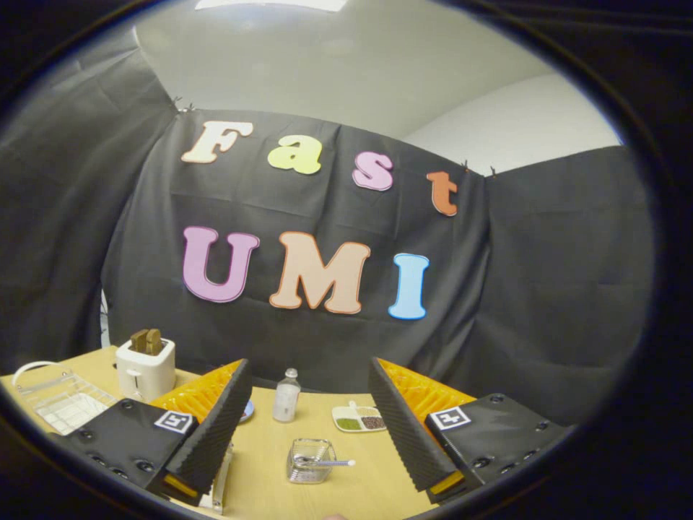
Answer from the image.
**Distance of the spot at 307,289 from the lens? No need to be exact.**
35 in

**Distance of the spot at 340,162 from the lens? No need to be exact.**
42 in

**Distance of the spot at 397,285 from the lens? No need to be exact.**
39 in

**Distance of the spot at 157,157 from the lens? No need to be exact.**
31 in

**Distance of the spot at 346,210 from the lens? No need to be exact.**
40 in

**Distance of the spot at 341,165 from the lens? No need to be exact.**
41 in

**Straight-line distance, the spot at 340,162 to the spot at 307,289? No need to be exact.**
28 in

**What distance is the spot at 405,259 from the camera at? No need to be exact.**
40 in

